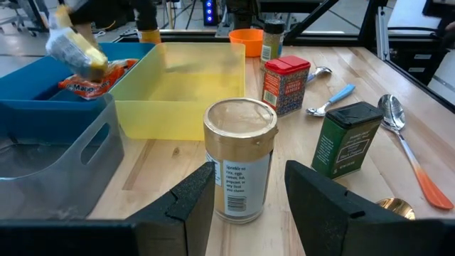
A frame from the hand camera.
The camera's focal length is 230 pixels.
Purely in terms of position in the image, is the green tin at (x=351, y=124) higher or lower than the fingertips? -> Higher
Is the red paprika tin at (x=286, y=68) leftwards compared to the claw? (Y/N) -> N
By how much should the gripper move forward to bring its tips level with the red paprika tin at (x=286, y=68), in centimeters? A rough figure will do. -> 25 cm
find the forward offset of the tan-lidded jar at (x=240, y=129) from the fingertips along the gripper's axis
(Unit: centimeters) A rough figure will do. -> 7 cm
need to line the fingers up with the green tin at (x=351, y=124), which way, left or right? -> Right
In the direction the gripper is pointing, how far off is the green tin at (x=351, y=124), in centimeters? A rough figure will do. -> 12 cm
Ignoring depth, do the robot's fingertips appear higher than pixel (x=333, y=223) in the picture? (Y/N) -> Y
